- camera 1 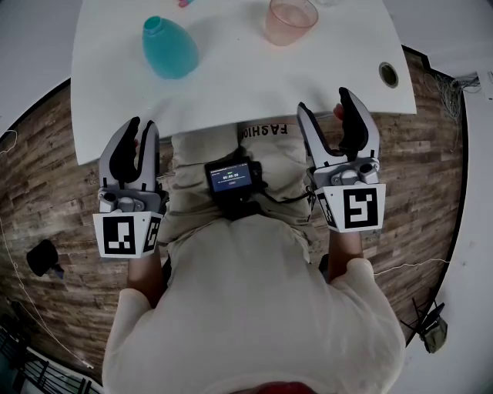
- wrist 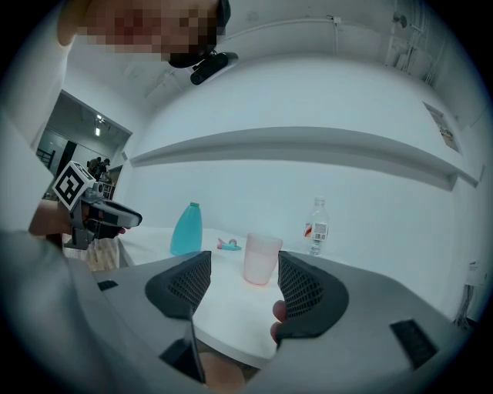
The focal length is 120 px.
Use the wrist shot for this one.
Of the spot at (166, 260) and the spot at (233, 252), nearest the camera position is the spot at (166, 260).
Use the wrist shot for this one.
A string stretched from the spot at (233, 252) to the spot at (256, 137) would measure 78.1 centimetres.
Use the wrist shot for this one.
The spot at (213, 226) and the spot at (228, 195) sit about 26.7 centimetres from each other.
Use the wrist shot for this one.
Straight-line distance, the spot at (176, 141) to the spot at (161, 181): 57.9 centimetres.
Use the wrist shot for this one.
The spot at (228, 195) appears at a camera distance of 86.6 centimetres.
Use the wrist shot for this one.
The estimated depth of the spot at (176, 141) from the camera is 111.8 centimetres.
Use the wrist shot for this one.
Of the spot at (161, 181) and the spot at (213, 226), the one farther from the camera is the spot at (161, 181).
